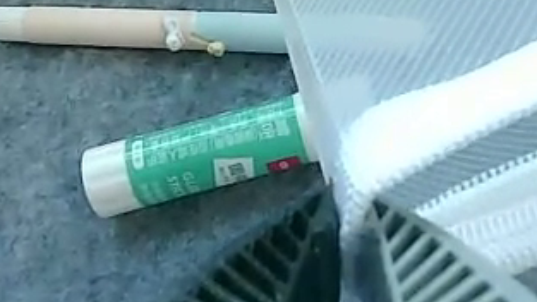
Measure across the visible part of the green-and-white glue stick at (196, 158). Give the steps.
Actual size ~ 1.8 cm
Edges: (187, 123), (205, 191)
Size in the image = sqrt((205 - 187)**2 + (191 - 123)**2) = 70 px
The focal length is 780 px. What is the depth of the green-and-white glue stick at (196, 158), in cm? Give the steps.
Distance from the camera = focal length * actual size / size in the image = 780 * 1.8 / 70 = 20.1 cm
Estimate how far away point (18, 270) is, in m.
0.207
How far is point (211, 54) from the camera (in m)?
0.230
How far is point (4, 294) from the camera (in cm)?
20.4
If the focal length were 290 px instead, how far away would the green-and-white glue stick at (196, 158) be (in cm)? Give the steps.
Distance from the camera = focal length * actual size / size in the image = 290 * 1.8 / 70 = 7.5 cm
